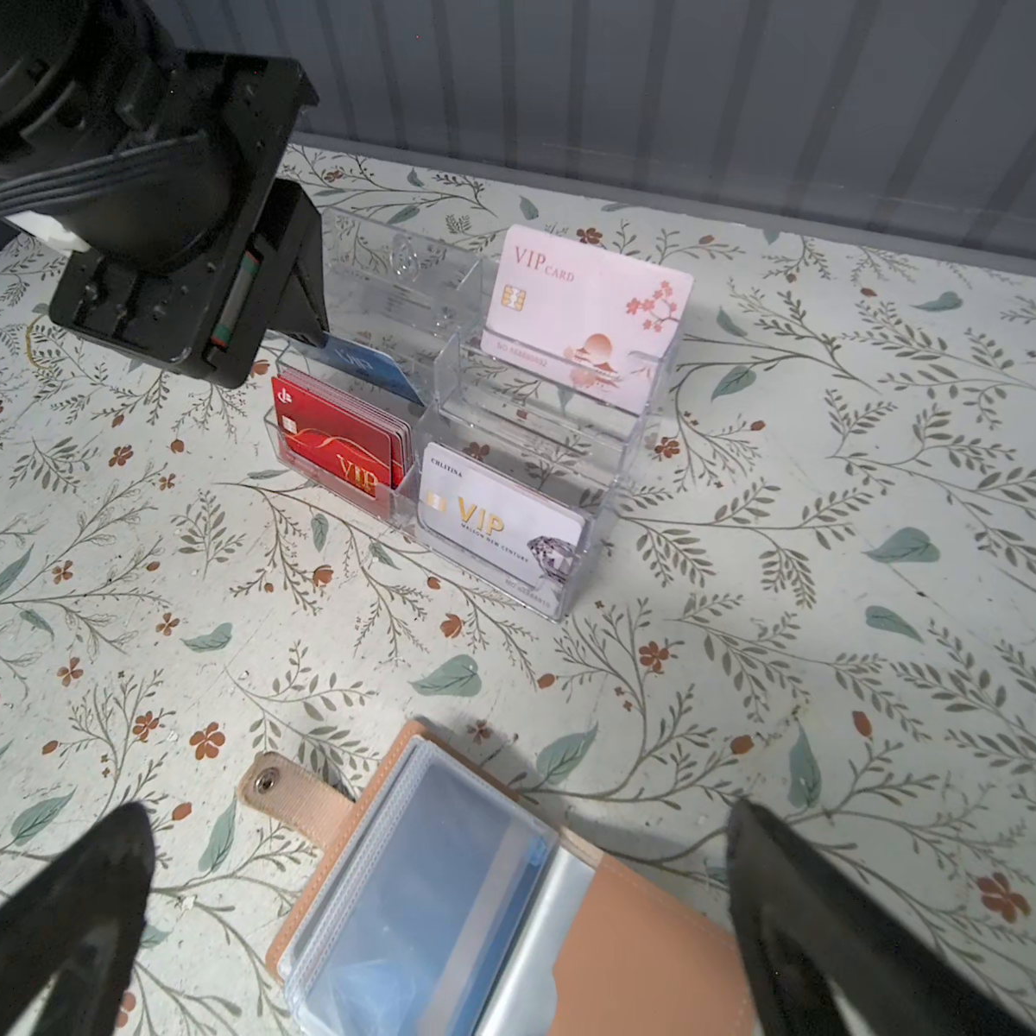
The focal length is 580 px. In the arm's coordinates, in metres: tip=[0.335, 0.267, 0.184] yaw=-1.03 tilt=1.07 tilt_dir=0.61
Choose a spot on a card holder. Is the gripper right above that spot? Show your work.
Card holder: pixel (647, 973)
Going straight down, the gripper lands at: (490, 888)
Error right in the picture: about 0.051 m
Error up in the picture: about -0.024 m
Picture right, in the arm's axes = (cos(yaw), sin(yaw)) = (cos(-1.03), sin(-1.03)) = (0.515, -0.857)
Picture up, in the arm's axes = (-sin(yaw), cos(yaw)) = (0.857, 0.515)
Move = error right * picture right + error up * picture up = 0.051 * (0.515, -0.857) + (-0.024) * (0.857, 0.515) = (0.006, -0.056) m
New position = tip + move = (0.335, 0.267) + (0.006, -0.056) = (0.341, 0.211) m
Distance to move = sqrt(0.006^2 + (-0.056)^2) = 0.056 m
Lined up (within 0.02 m)? 0.056 >= 0.02, so no
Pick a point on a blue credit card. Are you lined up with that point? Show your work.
Blue credit card: pixel (354, 357)
Going straight down, the gripper lands at: (490, 888)
Error right in the picture: about -0.055 m
Error up in the picture: about 0.217 m
Picture right, in the arm's axes = (cos(yaw), sin(yaw)) = (cos(-1.03), sin(-1.03)) = (0.515, -0.857)
Picture up, in the arm's axes = (-sin(yaw), cos(yaw)) = (0.857, 0.515)
Move = error right * picture right + error up * picture up = -0.055 * (0.515, -0.857) + 0.217 * (0.857, 0.515) = (0.158, 0.159) m
New position = tip + move = (0.335, 0.267) + (0.158, 0.159) = (0.493, 0.426) m
Distance to move = sqrt(0.158^2 + 0.159^2) = 0.224 m
Lined up (within 0.02 m)? 0.224 >= 0.02, so no
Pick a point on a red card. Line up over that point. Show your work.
Red card: pixel (331, 437)
Going straight down, the gripper lands at: (490, 888)
Error right in the picture: about -0.074 m
Error up in the picture: about 0.197 m
Picture right, in the arm's axes = (cos(yaw), sin(yaw)) = (cos(-1.03), sin(-1.03)) = (0.515, -0.857)
Picture up, in the arm's axes = (-sin(yaw), cos(yaw)) = (0.857, 0.515)
Move = error right * picture right + error up * picture up = -0.074 * (0.515, -0.857) + 0.197 * (0.857, 0.515) = (0.131, 0.165) m
New position = tip + move = (0.335, 0.267) + (0.131, 0.165) = (0.466, 0.432) m
Distance to move = sqrt(0.131^2 + 0.165^2) = 0.211 m
Already lined up (within 0.02 m)? 0.211 >= 0.02, so no
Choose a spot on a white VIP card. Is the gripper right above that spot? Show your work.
White VIP card: pixel (521, 530)
Going straight down, the gripper lands at: (490, 888)
Error right in the picture: about 0.023 m
Error up in the picture: about 0.130 m
Picture right, in the arm's axes = (cos(yaw), sin(yaw)) = (cos(-1.03), sin(-1.03)) = (0.515, -0.857)
Picture up, in the arm's axes = (-sin(yaw), cos(yaw)) = (0.857, 0.515)
Move = error right * picture right + error up * picture up = 0.023 * (0.515, -0.857) + 0.130 * (0.857, 0.515) = (0.123, 0.047) m
New position = tip + move = (0.335, 0.267) + (0.123, 0.047) = (0.458, 0.314) m
Distance to move = sqrt(0.123^2 + 0.047^2) = 0.132 m
Lined up (within 0.02 m)? 0.132 >= 0.02, so no
